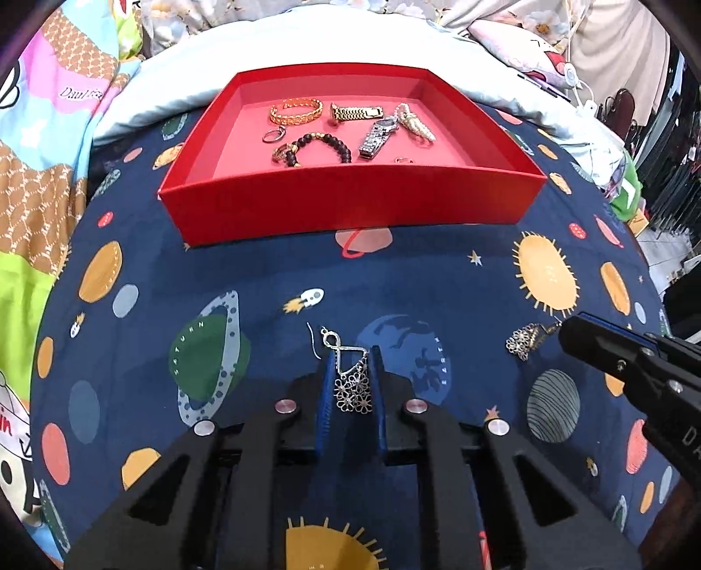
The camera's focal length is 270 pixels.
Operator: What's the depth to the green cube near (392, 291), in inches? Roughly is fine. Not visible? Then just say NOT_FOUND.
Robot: NOT_FOUND
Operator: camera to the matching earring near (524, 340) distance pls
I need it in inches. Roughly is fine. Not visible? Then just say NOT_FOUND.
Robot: 5
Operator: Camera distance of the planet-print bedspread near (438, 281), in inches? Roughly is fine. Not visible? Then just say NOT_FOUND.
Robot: 6
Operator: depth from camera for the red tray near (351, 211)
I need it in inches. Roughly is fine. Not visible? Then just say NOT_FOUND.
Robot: 6
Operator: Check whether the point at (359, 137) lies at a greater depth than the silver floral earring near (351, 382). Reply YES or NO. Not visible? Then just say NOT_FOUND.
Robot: YES
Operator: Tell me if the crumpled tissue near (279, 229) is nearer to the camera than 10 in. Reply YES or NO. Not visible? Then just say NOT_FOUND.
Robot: NOT_FOUND
